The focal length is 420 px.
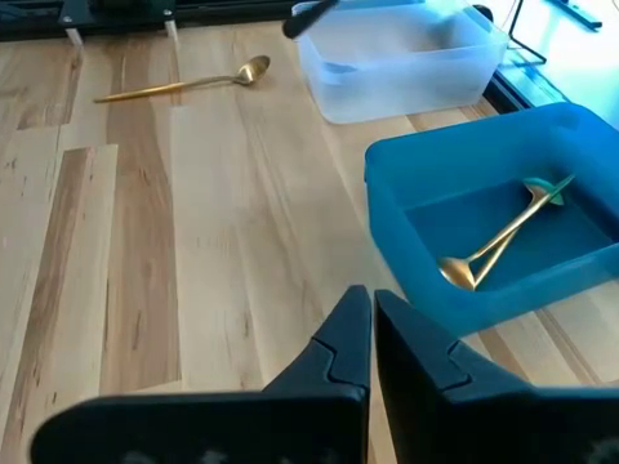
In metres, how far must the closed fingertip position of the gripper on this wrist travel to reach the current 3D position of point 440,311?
0.129

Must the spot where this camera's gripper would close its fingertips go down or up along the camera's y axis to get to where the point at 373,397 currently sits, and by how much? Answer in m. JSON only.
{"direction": "down", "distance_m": 0.018}

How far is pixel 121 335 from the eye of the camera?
259 mm

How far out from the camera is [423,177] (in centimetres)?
30.7

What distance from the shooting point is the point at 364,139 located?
38.2 centimetres

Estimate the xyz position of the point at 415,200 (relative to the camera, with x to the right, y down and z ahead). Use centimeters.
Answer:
(8.3, -2.4, 31.9)

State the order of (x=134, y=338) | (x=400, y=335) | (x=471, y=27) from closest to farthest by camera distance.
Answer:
(x=400, y=335) < (x=134, y=338) < (x=471, y=27)

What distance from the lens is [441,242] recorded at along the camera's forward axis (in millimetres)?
301

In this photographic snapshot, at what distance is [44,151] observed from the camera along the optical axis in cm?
37.2

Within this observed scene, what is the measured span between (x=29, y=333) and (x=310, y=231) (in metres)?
0.187

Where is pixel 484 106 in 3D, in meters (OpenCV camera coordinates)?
(0.180, -0.129, 0.417)

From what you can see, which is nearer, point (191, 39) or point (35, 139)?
point (35, 139)

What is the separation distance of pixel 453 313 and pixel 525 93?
0.297 m

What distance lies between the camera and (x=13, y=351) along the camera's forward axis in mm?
253

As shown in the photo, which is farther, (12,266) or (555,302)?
(12,266)

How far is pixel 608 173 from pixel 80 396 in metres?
0.372

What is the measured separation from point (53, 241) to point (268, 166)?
168 mm

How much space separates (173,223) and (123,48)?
292mm

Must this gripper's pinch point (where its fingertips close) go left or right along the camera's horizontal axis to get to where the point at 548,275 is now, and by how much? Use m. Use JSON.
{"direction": "right", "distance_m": 0.107}

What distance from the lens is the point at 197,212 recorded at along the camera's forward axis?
32.5 centimetres

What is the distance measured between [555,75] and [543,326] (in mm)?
2446

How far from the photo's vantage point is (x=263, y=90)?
0.436 m

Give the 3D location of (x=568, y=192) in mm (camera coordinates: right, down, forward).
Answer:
(211, -32, 324)

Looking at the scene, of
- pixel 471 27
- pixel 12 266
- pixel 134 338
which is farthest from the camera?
pixel 471 27

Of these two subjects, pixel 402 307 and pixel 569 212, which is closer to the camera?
pixel 402 307

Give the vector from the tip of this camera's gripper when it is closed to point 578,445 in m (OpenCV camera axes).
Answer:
(0.005, 0.000, -0.074)

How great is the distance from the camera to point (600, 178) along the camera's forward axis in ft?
0.970
